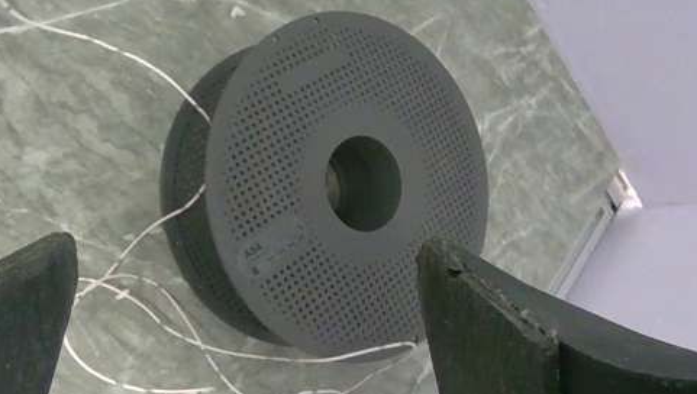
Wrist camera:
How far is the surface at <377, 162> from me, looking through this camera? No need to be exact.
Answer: approx. 39 centimetres
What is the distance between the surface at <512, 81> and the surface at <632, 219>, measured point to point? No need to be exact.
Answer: approx. 22 centimetres
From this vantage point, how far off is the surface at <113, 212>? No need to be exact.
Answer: approx. 34 centimetres
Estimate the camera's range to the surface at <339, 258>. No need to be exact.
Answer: approx. 35 centimetres
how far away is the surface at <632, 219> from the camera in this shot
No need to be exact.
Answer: approx. 66 centimetres
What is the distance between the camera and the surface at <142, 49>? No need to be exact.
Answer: approx. 35 centimetres
